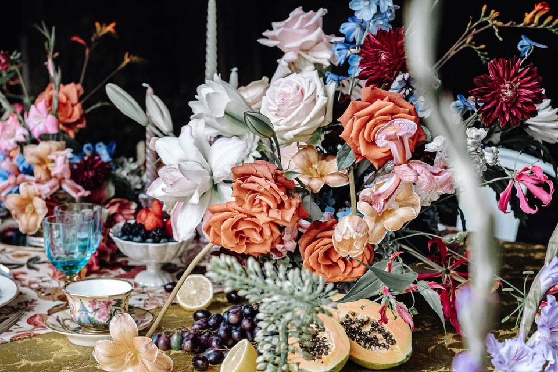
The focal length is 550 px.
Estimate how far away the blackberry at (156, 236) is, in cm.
108.3
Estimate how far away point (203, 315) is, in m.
0.881
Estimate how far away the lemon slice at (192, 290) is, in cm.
96.6
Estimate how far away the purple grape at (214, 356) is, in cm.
74.5
